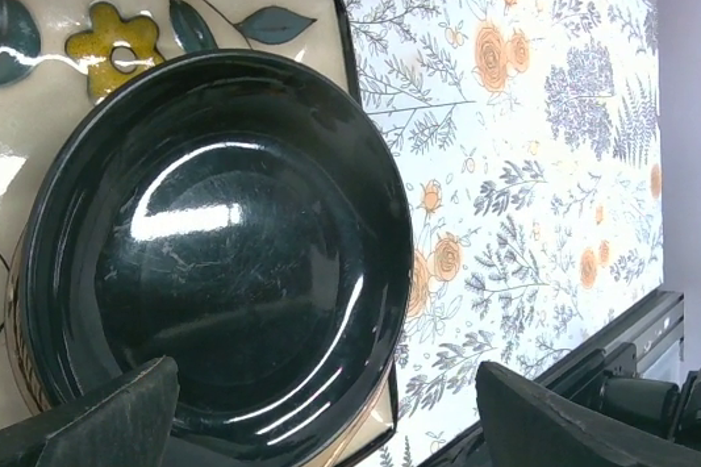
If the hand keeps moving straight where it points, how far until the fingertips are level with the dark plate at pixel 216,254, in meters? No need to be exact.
0.04 m

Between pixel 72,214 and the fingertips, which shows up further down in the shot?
the fingertips

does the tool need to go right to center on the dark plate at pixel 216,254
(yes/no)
no

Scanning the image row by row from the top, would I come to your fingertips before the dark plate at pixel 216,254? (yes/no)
no

